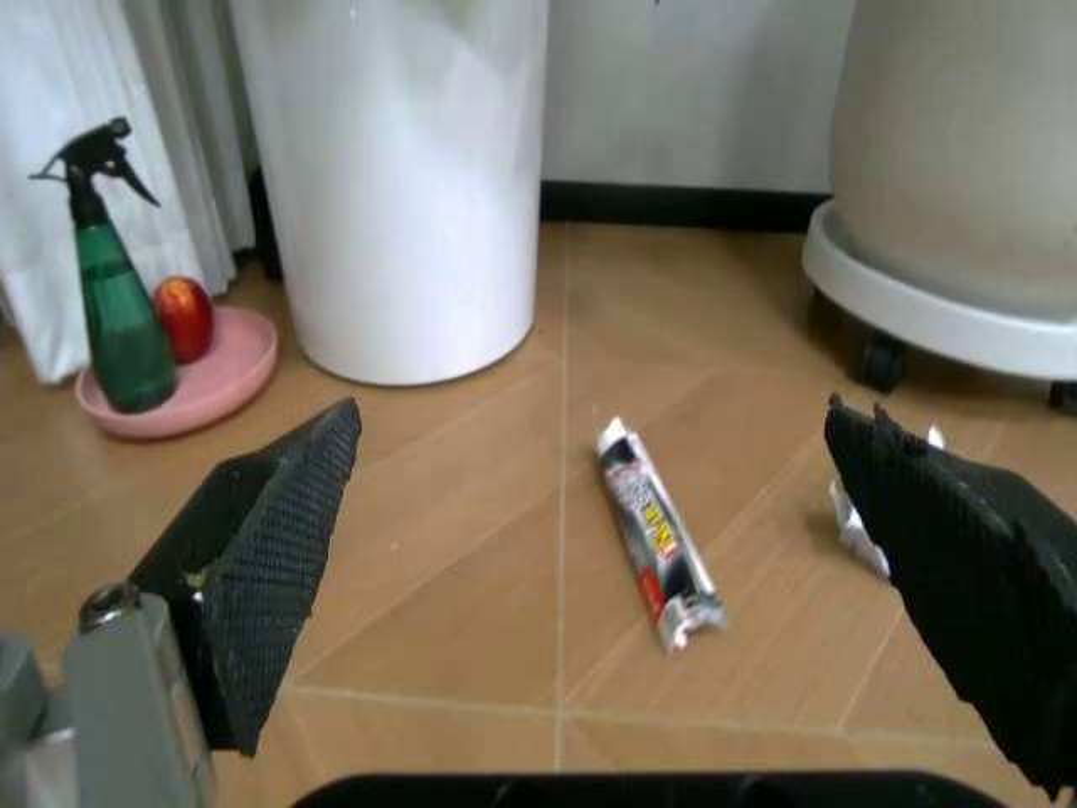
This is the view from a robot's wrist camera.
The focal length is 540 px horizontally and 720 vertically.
From this photo, how wide is the flattened printed wrapper at column 658, row 536?
[A] 2.2 in [B] 1.2 in
A
Q: distance between the flattened printed wrapper at column 658, row 536 and the tall white plant pot at column 396, row 167?
[A] 14.9 in [B] 6.8 in
A
Is the flattened printed wrapper at column 658, row 536 nearer to the camera than the tall white plant pot at column 396, row 167, or the other way round?
[A] the tall white plant pot [B] the flattened printed wrapper
B
